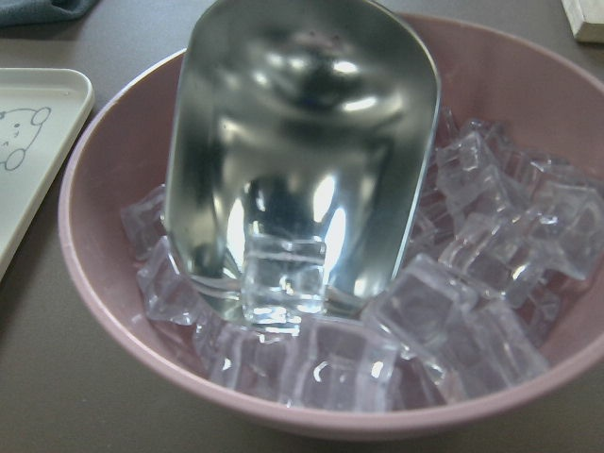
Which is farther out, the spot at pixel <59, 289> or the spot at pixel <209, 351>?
the spot at pixel <59, 289>
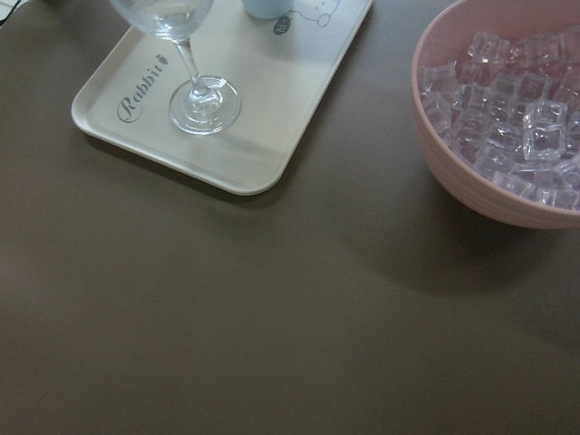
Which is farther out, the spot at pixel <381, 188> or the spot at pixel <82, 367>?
the spot at pixel <381, 188>
